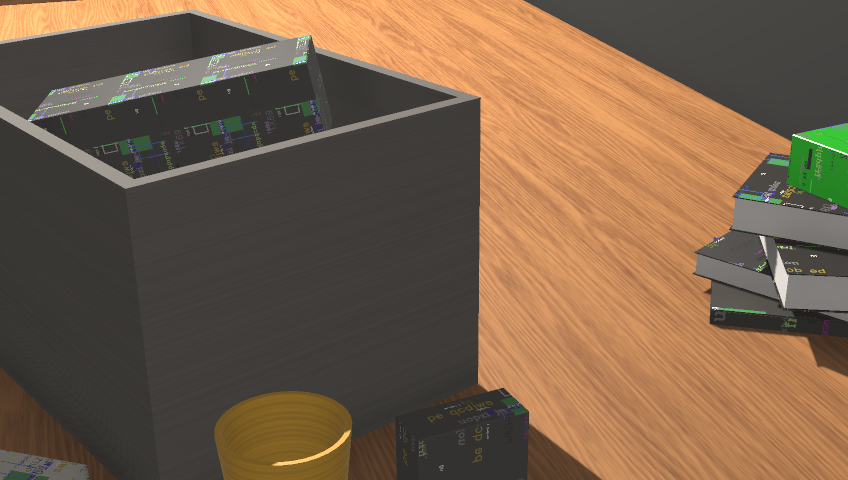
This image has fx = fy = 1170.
i need the depth for the box at column 193, row 108
No need to be exact. -> Measured from the camera, the box at column 193, row 108 is 79 cm away.
what is distance of the surface at column 325, row 197 to the camera
No need to be exact. -> From the viewpoint of this photo, the surface at column 325, row 197 is 72 cm away.
Compared with the surface at column 118, row 345, is the surface at column 207, row 37 closer to the camera? -> No.
